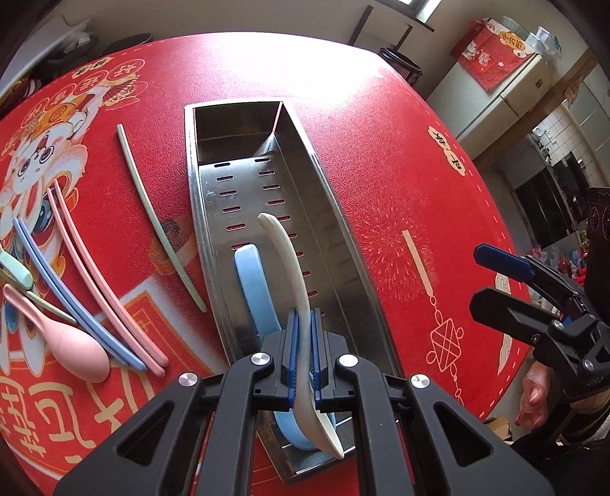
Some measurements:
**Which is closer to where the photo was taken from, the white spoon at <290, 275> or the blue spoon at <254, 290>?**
The white spoon

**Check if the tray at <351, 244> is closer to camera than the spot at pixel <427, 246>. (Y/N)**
Y

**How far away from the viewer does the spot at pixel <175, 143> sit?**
18.4 cm

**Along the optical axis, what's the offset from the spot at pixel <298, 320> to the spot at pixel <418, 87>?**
123.1 cm

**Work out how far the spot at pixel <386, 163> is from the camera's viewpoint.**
25.3 cm

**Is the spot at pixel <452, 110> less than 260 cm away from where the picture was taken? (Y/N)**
Y

